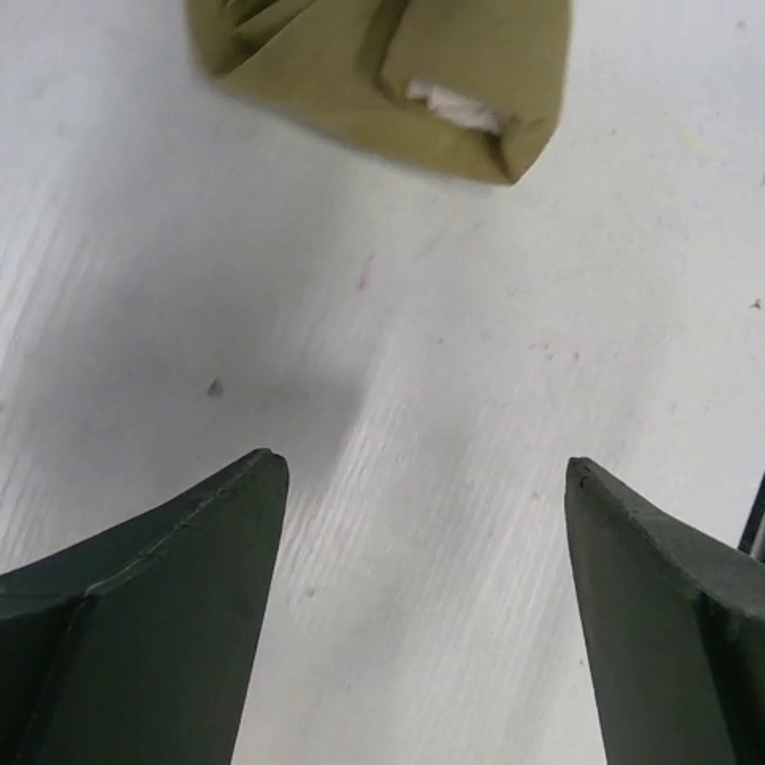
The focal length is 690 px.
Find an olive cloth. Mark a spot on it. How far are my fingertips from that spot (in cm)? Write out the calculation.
Where the fingertips would meet: at (421, 470), depth ≈ 14.9 cm
Olive cloth: at (423, 78), depth ≈ 17.9 cm
Ahead = object depth - fingertip depth = 17.9 - 14.9 = 3.0 cm
Right of the fingertips ≈ -0.1 cm
Down from the fingertips ≈ -9.8 cm
Total distance = sqrt(ahead^2 + right^2 + down^2) = sqrt(3.0^2 + (-0.1)^2 + (-9.8)^2) = 10.2 cm
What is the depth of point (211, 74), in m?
0.185
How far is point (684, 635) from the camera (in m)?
0.073
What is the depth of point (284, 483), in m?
0.151
